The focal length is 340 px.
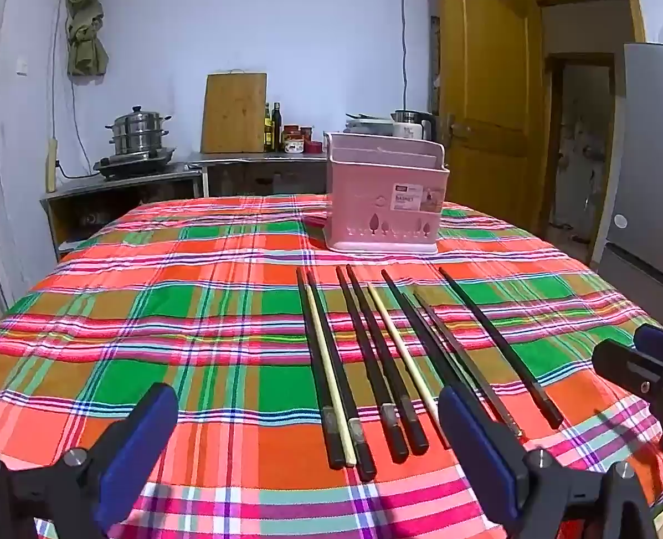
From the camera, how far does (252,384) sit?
0.198 metres

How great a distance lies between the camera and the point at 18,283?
2.981 ft

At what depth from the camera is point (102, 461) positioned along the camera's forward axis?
5.7cm

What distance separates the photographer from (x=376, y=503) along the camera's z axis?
12.8 centimetres

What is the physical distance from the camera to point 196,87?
58.72 inches

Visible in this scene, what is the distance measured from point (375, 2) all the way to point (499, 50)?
2.460 feet

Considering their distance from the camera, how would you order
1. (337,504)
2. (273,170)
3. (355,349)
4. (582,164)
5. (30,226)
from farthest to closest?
(582,164) → (273,170) → (30,226) → (355,349) → (337,504)

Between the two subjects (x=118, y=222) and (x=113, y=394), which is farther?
(x=118, y=222)

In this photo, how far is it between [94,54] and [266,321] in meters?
1.850

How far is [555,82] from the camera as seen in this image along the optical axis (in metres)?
2.523

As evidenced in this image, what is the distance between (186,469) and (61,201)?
1554 millimetres

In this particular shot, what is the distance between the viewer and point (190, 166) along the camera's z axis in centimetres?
125.1

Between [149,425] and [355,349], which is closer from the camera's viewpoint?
[149,425]

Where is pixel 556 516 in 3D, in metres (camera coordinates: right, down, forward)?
(0.048, 0.049, 0.044)

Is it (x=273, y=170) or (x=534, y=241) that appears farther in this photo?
(x=273, y=170)

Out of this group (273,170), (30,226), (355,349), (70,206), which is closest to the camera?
(355,349)

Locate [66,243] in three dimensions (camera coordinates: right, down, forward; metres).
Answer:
(-1.186, -0.139, 1.191)

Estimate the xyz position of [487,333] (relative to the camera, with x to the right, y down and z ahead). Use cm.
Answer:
(13.2, 5.2, 26.3)

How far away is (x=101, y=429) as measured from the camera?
14.5 centimetres

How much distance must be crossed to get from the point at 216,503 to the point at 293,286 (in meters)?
0.222

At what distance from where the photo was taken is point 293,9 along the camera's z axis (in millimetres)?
1446

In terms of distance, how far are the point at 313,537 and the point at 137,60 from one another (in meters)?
1.991

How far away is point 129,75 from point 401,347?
1896 millimetres
